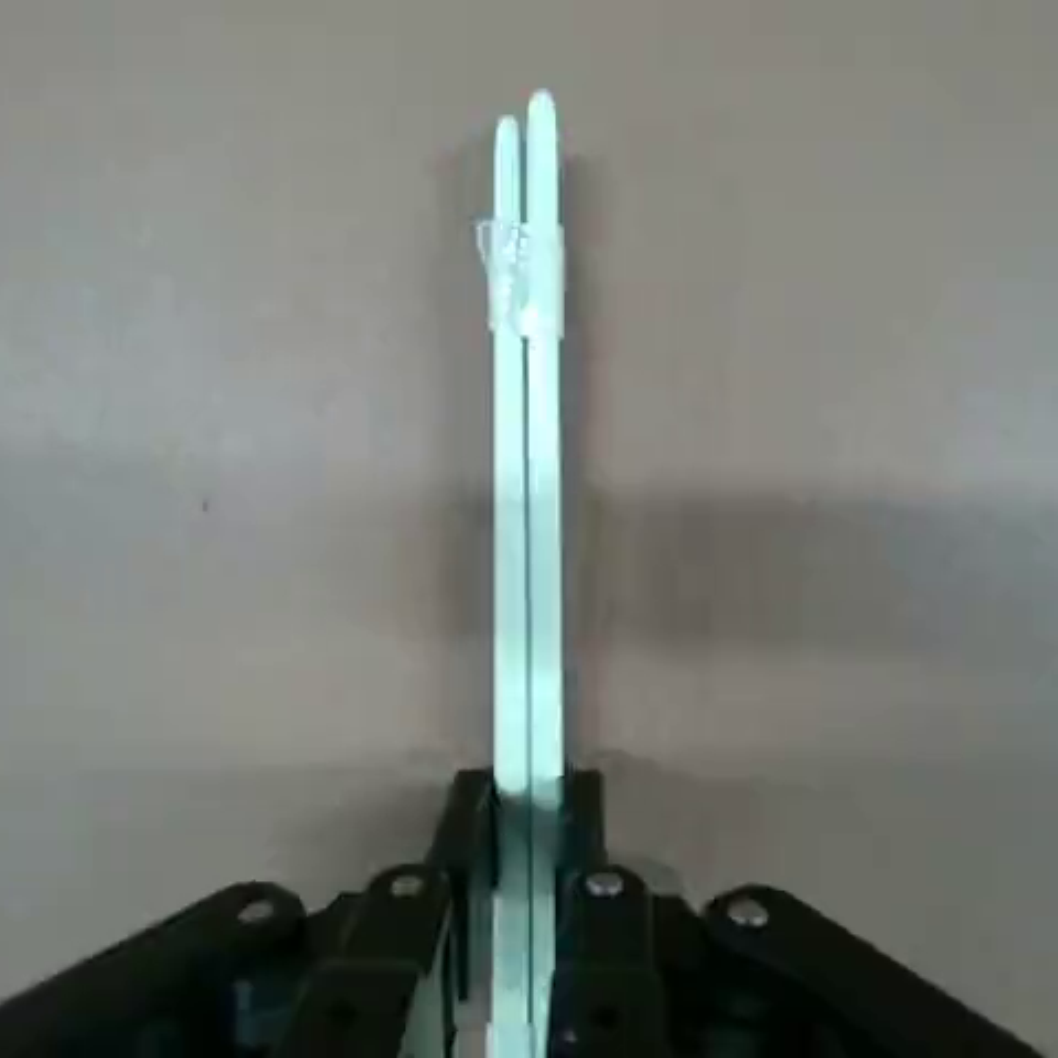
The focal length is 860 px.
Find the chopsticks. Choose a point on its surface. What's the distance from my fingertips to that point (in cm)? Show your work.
Where the fingertips would meet: at (531, 818), depth ≈ 15.6 cm
Chopsticks: at (525, 441), depth ≈ 15.5 cm
Forward = object depth − fingertip depth = 15.5 − 15.6 = -0.1 cm
Right of the fingertips ≈ -0.1 cm
Down from the fingertips ≈ -6.9 cm
Total distance = √(forward² + right² + down²) = √((-0.1)² + (-0.1)² + (-6.9)²) = 6.9 cm
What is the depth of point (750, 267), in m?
0.17
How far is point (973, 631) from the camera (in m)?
0.17
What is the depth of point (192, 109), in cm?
16.3
